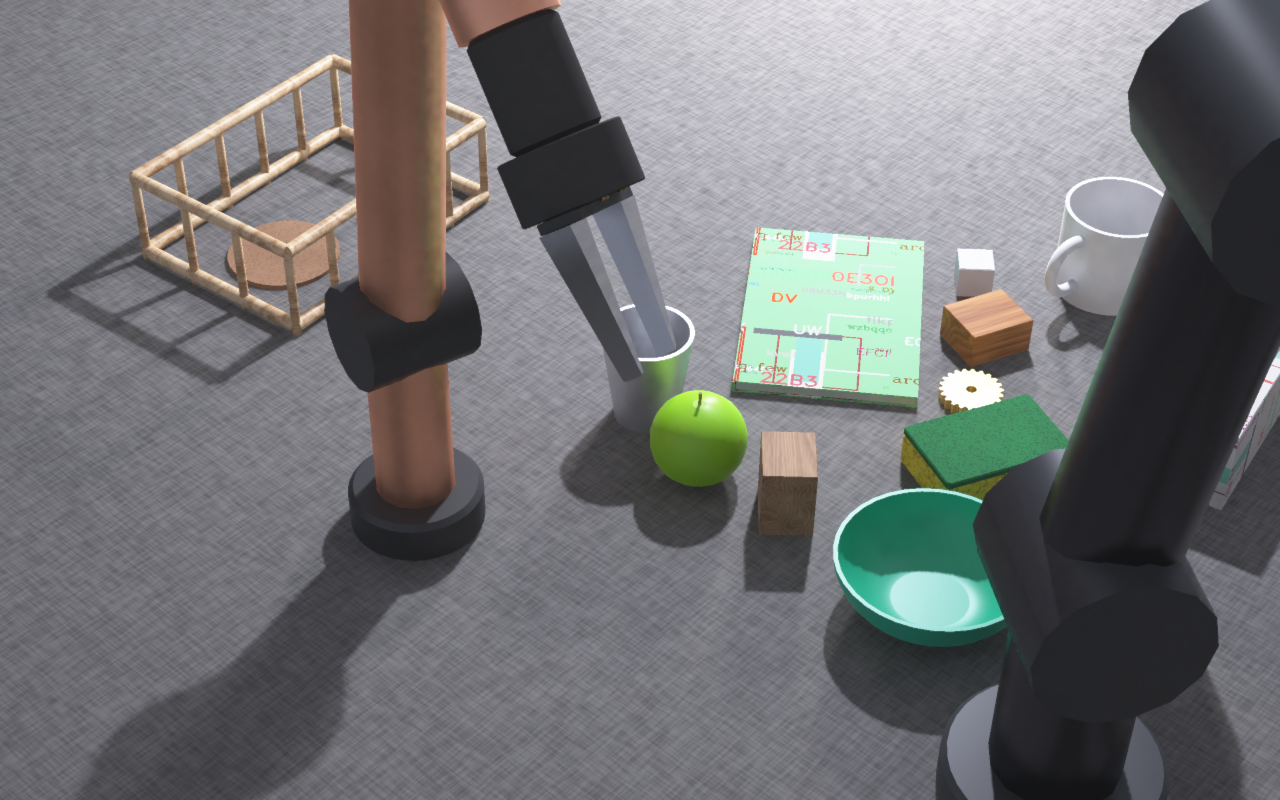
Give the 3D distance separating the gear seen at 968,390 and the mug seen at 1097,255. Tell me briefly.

0.16 meters or so.

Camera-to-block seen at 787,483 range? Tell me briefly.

Roughly 1.45 meters from the viewpoint.

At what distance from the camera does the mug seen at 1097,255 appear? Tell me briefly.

About 1.65 meters from the camera.

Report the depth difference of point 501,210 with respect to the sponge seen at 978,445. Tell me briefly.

I'd say 0.28 meters.

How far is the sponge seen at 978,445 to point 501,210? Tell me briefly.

Straight line: 0.51 meters.

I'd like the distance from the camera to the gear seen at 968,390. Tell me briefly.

The camera is 1.60 meters from the gear seen at 968,390.

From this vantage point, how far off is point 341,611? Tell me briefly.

The depth is 1.42 meters.

